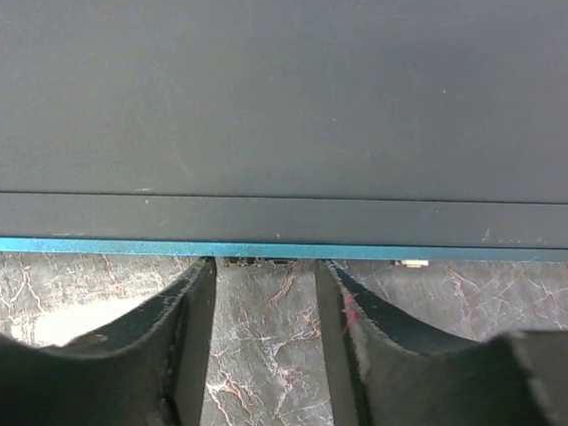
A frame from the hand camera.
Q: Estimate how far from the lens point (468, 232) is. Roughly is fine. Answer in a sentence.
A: The depth is 14 centimeters.
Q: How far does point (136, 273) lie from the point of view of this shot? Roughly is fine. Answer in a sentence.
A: It's roughly 17 centimeters from the lens.
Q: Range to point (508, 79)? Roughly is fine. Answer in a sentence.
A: The depth is 15 centimeters.
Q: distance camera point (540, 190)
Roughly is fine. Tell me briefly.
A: Close to 15 centimeters.
